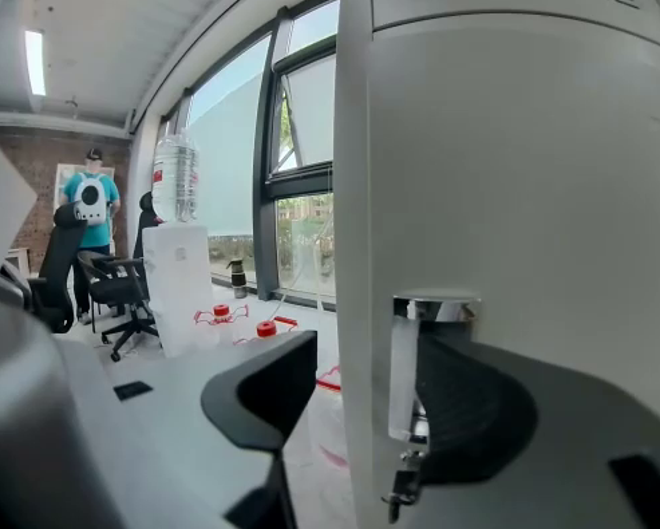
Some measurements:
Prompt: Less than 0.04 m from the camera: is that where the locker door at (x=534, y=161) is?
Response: nope

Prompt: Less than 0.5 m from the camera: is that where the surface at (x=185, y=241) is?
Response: nope

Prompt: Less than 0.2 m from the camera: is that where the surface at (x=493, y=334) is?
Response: yep

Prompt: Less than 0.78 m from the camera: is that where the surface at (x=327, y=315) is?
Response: nope

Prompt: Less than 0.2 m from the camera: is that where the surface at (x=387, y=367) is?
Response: yep

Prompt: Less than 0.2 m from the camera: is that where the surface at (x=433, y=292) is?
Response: yep

